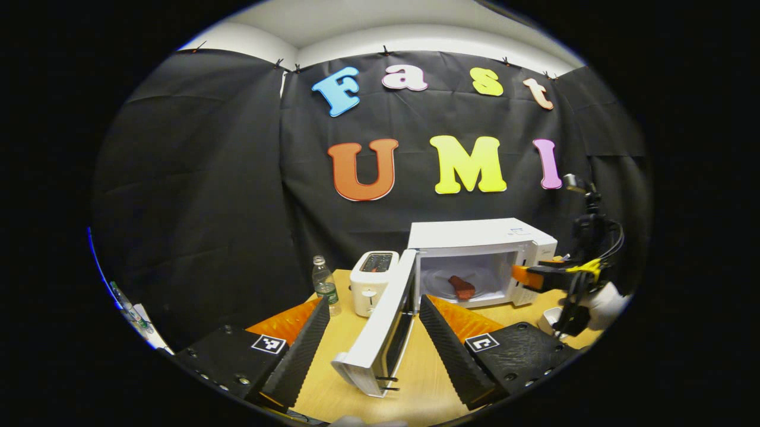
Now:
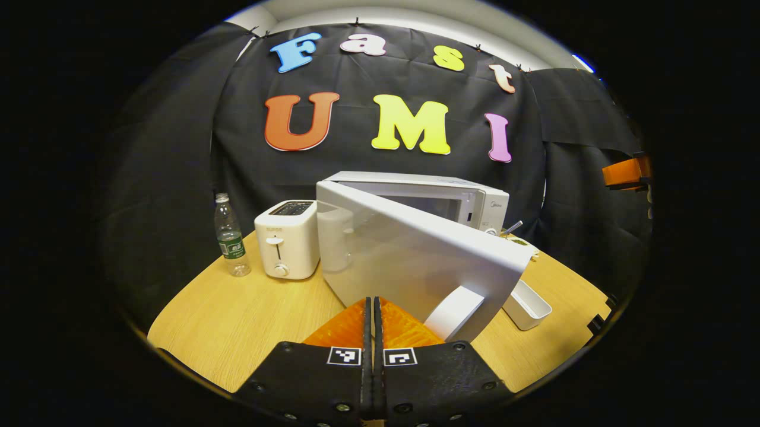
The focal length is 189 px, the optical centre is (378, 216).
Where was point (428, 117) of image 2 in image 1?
[483, 155]
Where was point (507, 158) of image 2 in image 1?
[558, 183]
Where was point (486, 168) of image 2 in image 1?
[539, 197]
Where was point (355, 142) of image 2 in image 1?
[420, 189]
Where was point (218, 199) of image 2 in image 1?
[315, 260]
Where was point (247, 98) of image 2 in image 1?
[308, 146]
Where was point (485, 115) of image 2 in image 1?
[534, 142]
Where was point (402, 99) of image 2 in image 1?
[456, 138]
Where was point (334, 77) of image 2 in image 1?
[387, 120]
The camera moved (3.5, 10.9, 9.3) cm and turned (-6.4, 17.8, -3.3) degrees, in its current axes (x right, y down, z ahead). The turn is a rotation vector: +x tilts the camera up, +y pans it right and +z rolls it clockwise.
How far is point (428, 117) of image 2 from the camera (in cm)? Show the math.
In image 1: (483, 155)
Lens distortion: too large to triangulate
Depth ≈ 70.4 cm
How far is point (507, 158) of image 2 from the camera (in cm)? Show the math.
In image 1: (558, 183)
Lens distortion: too large to triangulate
Depth ≈ 76.1 cm
